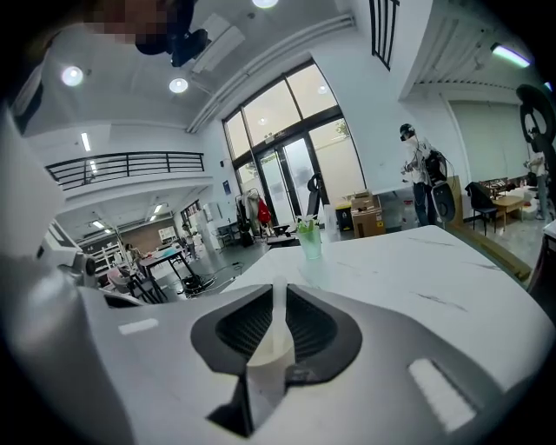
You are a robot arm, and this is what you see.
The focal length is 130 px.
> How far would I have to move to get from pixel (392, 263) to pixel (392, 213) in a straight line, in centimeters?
226.9
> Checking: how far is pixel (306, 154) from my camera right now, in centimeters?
278.5
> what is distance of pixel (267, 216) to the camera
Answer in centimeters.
328.5
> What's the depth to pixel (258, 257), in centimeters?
244.7
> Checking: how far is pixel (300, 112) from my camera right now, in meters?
2.485
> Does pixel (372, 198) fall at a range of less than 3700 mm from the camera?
Yes.
